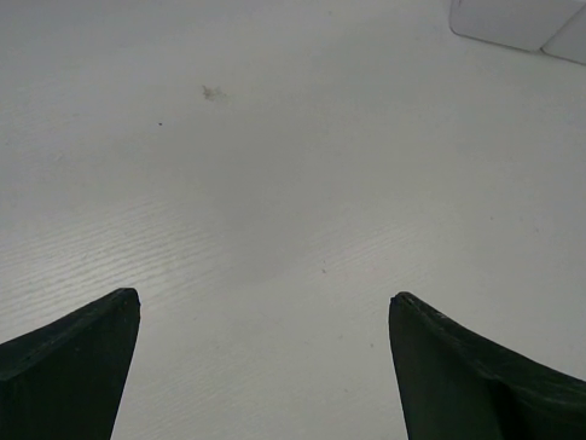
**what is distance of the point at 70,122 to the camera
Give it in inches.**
14.9 inches

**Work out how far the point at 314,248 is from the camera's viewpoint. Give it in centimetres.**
37.9 centimetres

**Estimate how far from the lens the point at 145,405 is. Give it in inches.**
12.8 inches

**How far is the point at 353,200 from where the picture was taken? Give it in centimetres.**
39.7 centimetres

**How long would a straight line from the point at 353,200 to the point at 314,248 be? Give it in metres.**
0.054 metres

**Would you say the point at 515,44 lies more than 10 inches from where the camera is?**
Yes

